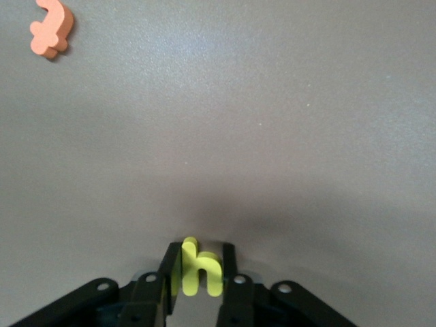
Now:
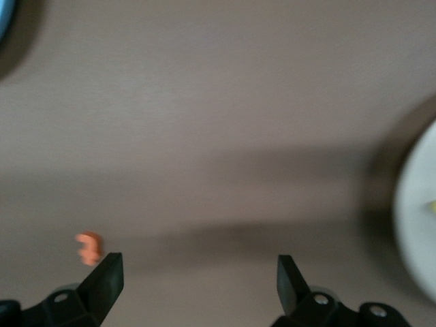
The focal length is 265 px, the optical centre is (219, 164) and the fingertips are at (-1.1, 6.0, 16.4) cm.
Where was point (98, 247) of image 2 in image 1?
[68, 30]
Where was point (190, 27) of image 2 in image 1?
out of view
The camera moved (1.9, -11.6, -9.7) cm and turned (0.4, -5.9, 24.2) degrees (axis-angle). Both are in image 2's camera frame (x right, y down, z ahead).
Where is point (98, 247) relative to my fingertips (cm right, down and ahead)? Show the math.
Same point in image 1: (68, 30)
Lens distortion: small
Without the rotation = (68, 30) rotated by (-0.4, 5.9, -24.2) degrees = (64, 104)
Parallax in y = 104 − 247 = -143 px
Pixels from centre = 104 − 164 = -60 px
Depth = (focal length × move down − pixels from centre × move ahead) ÷ parallax = (265 × (-11.6) − (-60) × (-9.7)) ÷ (-143) = (-3074 − 582) ÷ (-143) = -3656 ÷ (-143) = 25.6 cm
Right of the camera ≈ -11.8 cm
Down from the camera ≈ 8.1 cm
Offset = (right, down, depth) − fingertips = (-11.8, 8.1, 25.6) − (-1.1, 6.0, 16.4) = (-10.7, 2.1, 9.2) cm
Between the fingers? no
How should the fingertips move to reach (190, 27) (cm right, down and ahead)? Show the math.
Same point in image 1: out of view, so can't triangulate
Depth ≈ 21.7 cm
Right of the camera = (x − centre x) × depth ÷ focal length = (190 − 219) × 21.7 ÷ 265 = -2.4 cm
Down from the camera = (y − centre y) × depth ÷ focal length = (27 − 164) × 21.7 ÷ 265 = -11.2 cm
Offset = (right, down, depth) − fingertips = (-2.4, -11.2, 21.7) − (-1.1, 6.0, 16.4) = (-1.3, -17.2, 5.3) cm
Between the fingers? no
